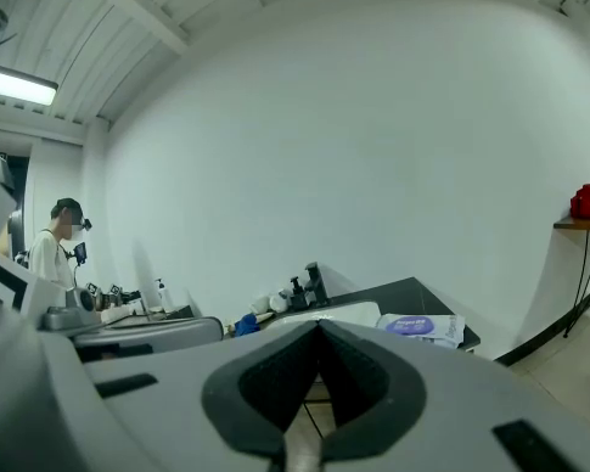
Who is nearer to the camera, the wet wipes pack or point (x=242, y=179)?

The wet wipes pack

